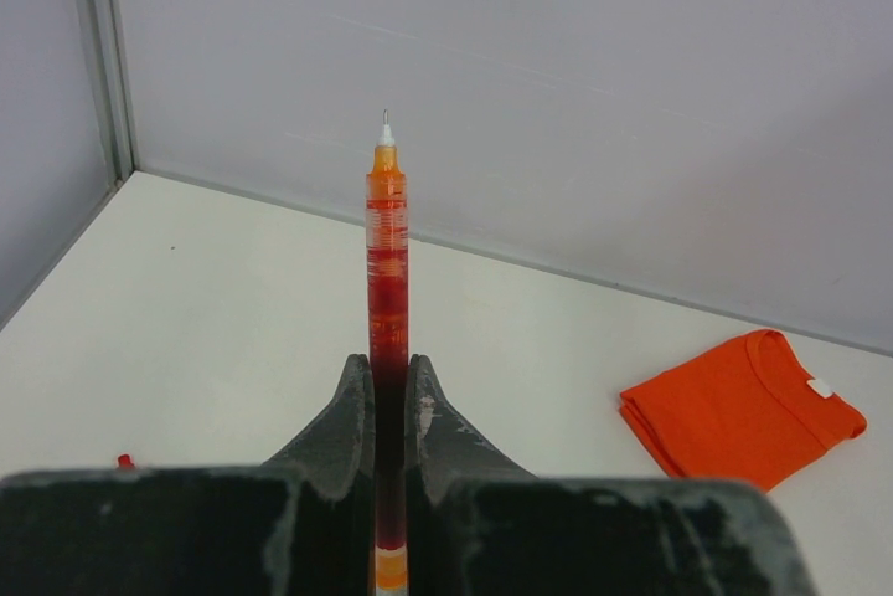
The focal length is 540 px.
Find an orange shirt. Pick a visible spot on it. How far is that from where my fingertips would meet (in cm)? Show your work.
Where the fingertips would meet: pixel (394, 366), depth ≈ 14.9 cm
Orange shirt: pixel (731, 419), depth ≈ 59.5 cm
Forward = object depth - fingertip depth = 59.5 - 14.9 = 44.6 cm
Right of the fingertips ≈ 37.1 cm
Down from the fingertips ≈ 11.5 cm
Straight-line distance = sqrt(forward^2 + right^2 + down^2) = sqrt(44.6^2 + 37.1^2 + 11.5^2) = 59.1 cm
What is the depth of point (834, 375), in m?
0.72
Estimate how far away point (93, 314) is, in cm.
51.8
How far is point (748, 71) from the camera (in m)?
0.56
